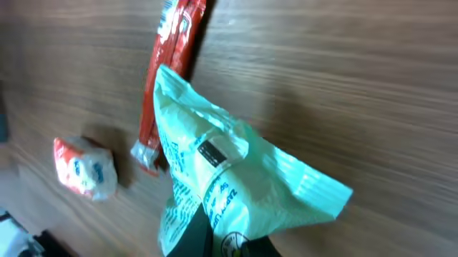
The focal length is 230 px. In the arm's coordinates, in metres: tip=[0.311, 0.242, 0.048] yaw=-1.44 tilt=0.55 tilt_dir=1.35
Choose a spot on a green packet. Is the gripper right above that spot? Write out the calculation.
Green packet: at (265, 195)
Going straight down, the gripper lands at: (274, 164)
Error right in the image ≈ 0.020 m, ignoring height (the point only appears left of the landing spot because of the viewpoint)
Error up in the image ≈ 0.020 m, ignoring height (the point only appears below the landing spot because of the viewpoint)
Image right, in the arm's axes = (cos(yaw), sin(yaw)) = (cos(-1.44), sin(-1.44)) = (0.130, -0.991)
Image up, in the arm's axes = (-sin(yaw), cos(yaw)) = (0.991, 0.130)
Move = error right * image right + error up * image up = 0.020 * (0.130, -0.991) + 0.020 * (0.991, 0.130) = (0.022, -0.017) m
Target = tip + move = (0.311, 0.242) + (0.022, -0.017) = (0.333, 0.225) m
Distance to move = sqrt(0.022^2 + (-0.017)^2) = 0.028 m
Lined up (within 0.02 m)? 0.028 >= 0.02, so no
